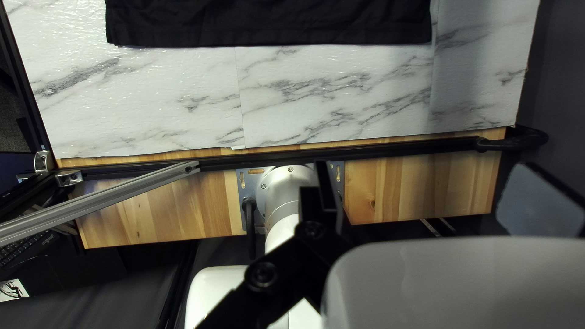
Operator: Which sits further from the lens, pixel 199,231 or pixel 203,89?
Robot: pixel 199,231
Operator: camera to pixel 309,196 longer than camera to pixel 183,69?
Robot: no
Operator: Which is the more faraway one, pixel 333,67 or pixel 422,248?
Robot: pixel 333,67
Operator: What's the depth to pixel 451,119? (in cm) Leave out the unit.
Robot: 54.0
